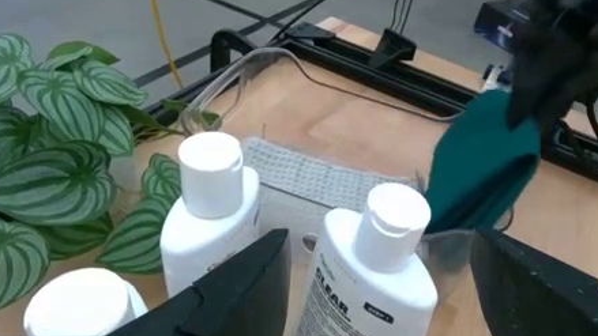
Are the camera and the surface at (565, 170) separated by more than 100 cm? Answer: nope
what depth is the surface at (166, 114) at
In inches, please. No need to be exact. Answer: 19 in or so.
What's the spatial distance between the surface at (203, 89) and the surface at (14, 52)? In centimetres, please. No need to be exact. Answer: Straight line: 24 cm.
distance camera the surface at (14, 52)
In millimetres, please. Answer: Estimated at 304 mm.
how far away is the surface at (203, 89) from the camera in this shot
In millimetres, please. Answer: It's roughly 536 mm from the lens.
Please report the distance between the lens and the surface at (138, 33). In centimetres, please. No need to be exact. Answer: 251 cm, roughly.
